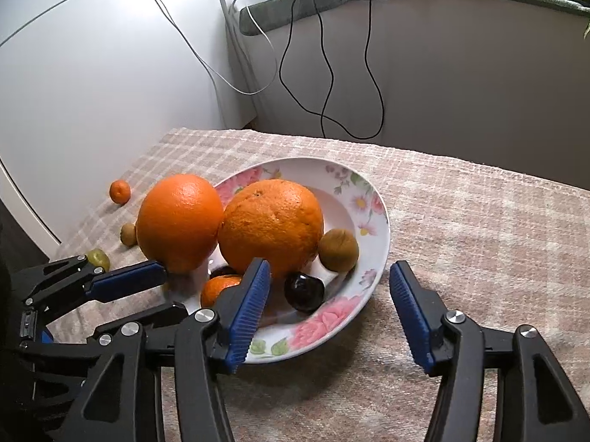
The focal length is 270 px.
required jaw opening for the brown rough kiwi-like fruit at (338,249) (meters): 0.024
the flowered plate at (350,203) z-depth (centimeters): 20.2
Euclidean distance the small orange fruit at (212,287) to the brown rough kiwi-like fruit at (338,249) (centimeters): 7.7
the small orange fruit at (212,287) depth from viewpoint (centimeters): 13.6
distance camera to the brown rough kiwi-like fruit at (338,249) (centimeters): 15.1
